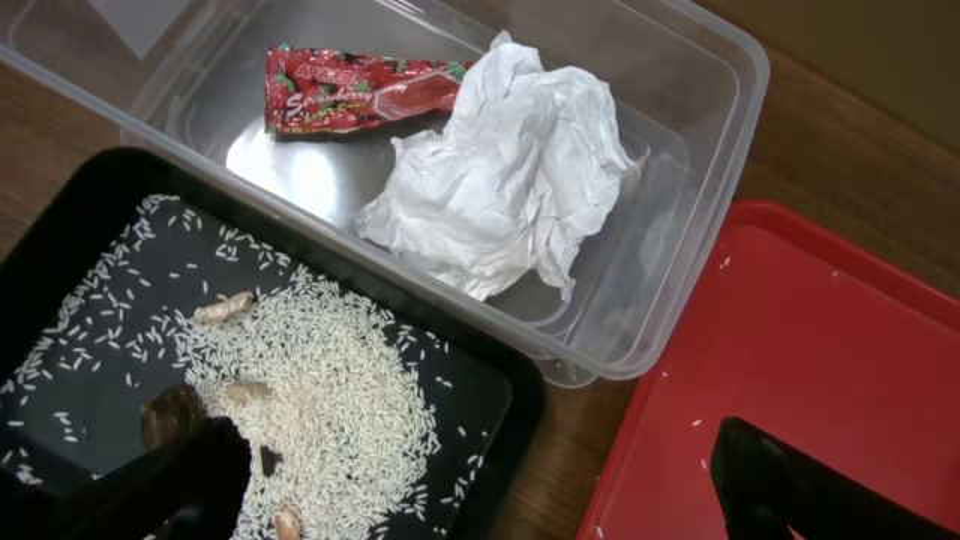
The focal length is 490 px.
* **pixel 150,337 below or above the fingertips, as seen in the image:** above
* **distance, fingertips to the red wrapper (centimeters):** 26.8
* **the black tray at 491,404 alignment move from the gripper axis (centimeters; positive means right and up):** +0.7, -12.4
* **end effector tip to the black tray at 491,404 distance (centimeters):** 19.6
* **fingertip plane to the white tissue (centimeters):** 18.6
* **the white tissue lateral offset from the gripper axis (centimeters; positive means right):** +0.9
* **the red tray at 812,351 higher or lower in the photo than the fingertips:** higher
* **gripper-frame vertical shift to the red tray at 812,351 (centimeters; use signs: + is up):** -11.6
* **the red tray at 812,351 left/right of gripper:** right
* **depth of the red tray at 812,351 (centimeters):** 31.9
